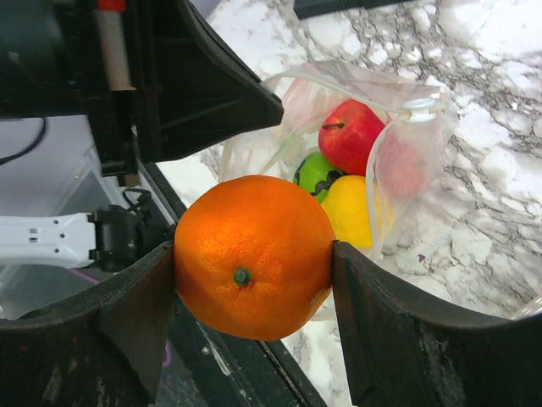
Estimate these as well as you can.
### the depth at point (x=295, y=25) in inches? Leave out the unit.
19.9

### Which object lies further away from the lens, point (x=40, y=297) or point (x=364, y=58)?
point (x=40, y=297)

### I want to know how far point (x=335, y=340) is from point (x=268, y=65). In inches, please. Leave out the unit.
16.2

### closest to cam between point (x=136, y=13) and point (x=268, y=65)?
point (x=136, y=13)

### the depth at point (x=335, y=340) in inches? Leave out the unit.
16.3

### Between point (x=295, y=25) and point (x=40, y=297), how far is it in inches? Leave out the unit.
28.1

